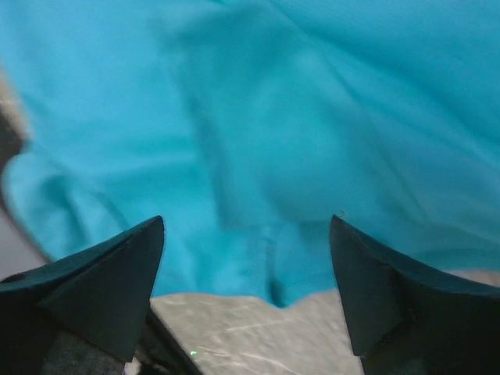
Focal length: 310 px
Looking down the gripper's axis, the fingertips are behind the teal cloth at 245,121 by 0.07 metres.
